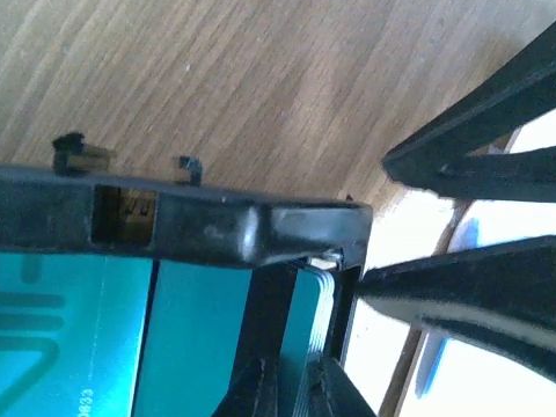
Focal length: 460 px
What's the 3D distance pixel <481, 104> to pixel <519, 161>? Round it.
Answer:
3 cm
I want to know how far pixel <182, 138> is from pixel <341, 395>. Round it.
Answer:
9 cm
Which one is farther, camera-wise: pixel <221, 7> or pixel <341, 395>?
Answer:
pixel <221, 7>
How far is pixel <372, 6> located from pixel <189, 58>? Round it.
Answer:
6 cm
